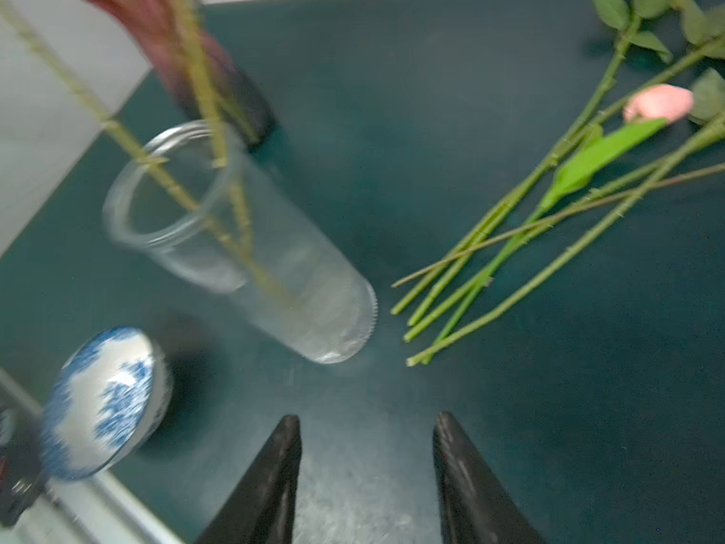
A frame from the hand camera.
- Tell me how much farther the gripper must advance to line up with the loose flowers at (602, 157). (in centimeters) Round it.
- Approx. 24 cm.
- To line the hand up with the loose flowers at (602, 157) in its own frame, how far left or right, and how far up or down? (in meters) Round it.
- Go 0.22 m to the right and 0.03 m up.
